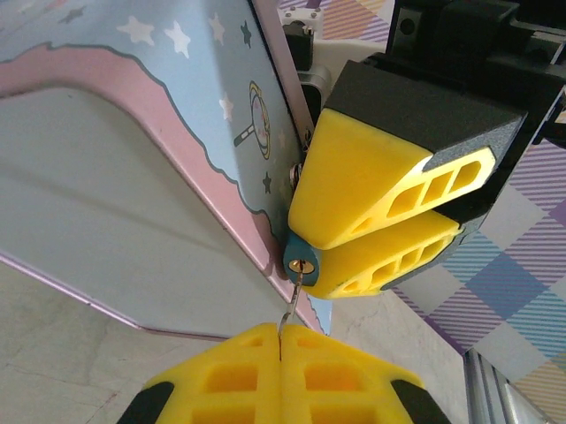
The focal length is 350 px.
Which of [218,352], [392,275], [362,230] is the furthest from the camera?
[392,275]

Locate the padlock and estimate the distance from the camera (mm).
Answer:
(299, 261), 107 mm

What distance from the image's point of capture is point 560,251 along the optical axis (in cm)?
55.0

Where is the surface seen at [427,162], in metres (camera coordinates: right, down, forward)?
(0.037, -0.013, 0.086)

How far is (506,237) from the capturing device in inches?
22.95

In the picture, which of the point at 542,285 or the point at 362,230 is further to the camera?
the point at 542,285

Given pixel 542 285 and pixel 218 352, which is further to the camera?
pixel 542 285

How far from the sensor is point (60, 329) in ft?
0.693

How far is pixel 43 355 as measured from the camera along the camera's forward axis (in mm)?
195

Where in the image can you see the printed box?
(132,177)

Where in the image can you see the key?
(290,307)

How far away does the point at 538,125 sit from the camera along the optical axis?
10.9 cm

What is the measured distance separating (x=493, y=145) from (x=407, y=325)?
49.0cm

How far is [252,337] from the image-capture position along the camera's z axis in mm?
82

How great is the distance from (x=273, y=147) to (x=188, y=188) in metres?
0.042

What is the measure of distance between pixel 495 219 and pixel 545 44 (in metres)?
0.567

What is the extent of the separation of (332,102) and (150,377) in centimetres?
20.9

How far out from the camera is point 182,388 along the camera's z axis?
6.3 cm

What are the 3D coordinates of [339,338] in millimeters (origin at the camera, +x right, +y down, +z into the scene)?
(68, 141, 387)

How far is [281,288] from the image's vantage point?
4.48 inches
